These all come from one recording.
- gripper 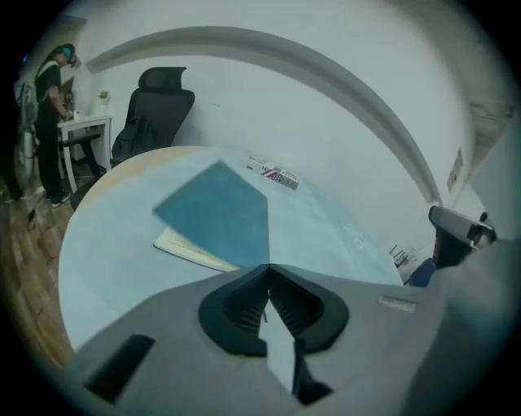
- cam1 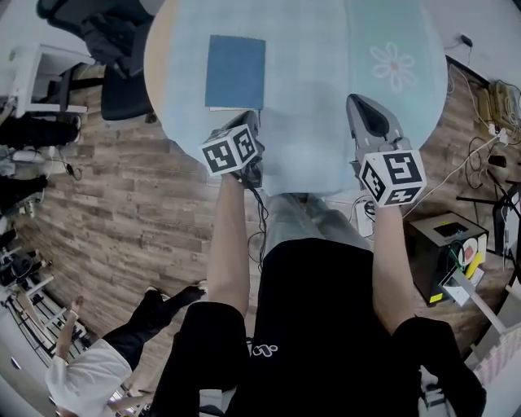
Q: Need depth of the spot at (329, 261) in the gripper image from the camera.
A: 23.1 centimetres.
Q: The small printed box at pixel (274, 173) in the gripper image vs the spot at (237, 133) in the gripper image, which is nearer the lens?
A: The small printed box at pixel (274, 173) in the gripper image.
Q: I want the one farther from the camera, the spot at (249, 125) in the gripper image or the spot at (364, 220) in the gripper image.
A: The spot at (364, 220) in the gripper image.
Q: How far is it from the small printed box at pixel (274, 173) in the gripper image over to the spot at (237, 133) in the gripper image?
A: 51.3 centimetres.
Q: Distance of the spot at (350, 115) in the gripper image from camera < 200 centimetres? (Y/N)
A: Y.
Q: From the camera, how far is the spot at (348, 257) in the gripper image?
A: 26.5 centimetres.
